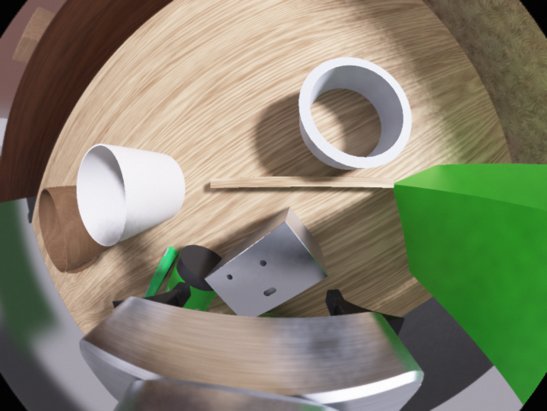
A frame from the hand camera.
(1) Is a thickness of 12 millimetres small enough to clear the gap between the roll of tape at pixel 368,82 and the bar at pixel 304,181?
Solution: No
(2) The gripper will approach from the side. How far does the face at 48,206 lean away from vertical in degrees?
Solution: Around 1°
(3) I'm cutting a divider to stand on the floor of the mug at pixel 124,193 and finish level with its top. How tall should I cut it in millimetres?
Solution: Around 85 millimetres
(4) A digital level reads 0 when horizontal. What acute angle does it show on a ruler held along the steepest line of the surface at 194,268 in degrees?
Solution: Around 89°
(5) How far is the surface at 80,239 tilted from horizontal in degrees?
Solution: Around 88°
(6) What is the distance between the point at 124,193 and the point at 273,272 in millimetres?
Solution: Around 198 millimetres
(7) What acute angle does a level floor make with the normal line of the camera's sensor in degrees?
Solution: Around 79°
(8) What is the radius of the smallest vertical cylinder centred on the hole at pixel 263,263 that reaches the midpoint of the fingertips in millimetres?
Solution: Around 15 millimetres
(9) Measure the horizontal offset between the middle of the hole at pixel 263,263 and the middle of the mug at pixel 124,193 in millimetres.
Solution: Around 148 millimetres
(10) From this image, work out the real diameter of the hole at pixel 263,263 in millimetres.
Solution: Around 5 millimetres
